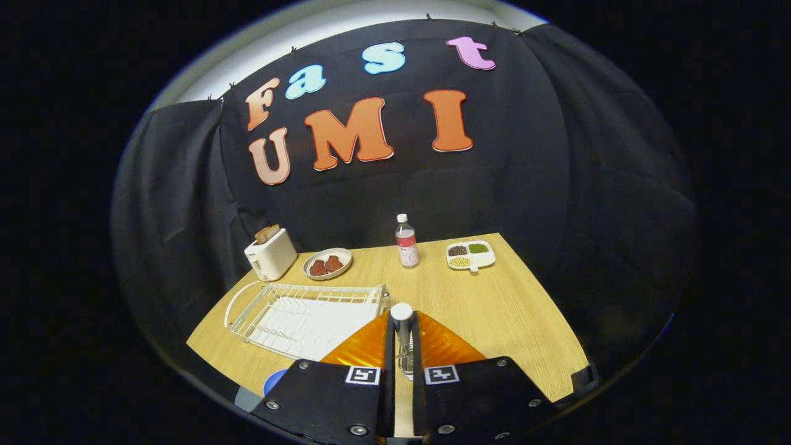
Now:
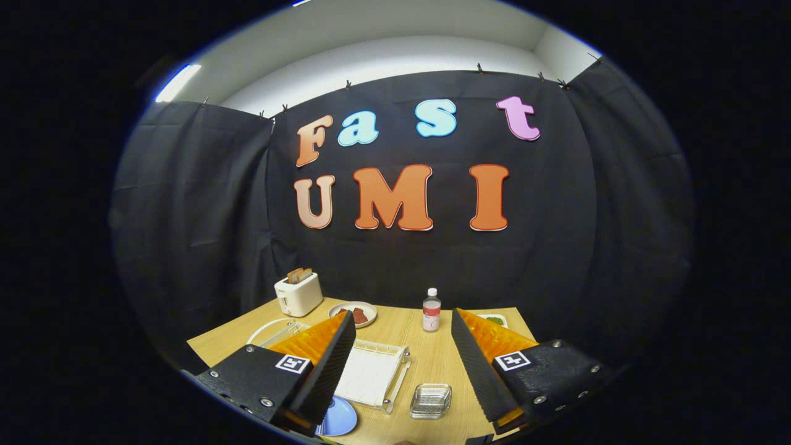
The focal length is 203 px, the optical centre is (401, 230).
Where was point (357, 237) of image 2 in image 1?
[318, 181]
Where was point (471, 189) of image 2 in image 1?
[428, 113]
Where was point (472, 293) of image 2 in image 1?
[449, 218]
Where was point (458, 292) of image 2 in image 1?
[433, 218]
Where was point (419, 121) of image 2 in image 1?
[366, 62]
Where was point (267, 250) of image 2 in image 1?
[236, 221]
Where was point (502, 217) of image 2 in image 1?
[466, 137]
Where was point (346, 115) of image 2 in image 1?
[293, 73]
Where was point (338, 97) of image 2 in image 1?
[284, 61]
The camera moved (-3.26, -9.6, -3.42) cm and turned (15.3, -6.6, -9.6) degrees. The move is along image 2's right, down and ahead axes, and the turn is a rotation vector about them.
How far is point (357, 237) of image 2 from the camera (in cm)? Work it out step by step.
In image 1: (318, 181)
Lens distortion: too large to triangulate
Depth by eye ≈ 90.6 cm
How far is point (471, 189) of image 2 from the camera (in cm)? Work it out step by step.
In image 1: (428, 113)
Lens distortion: too large to triangulate
Depth by eye ≈ 74.7 cm
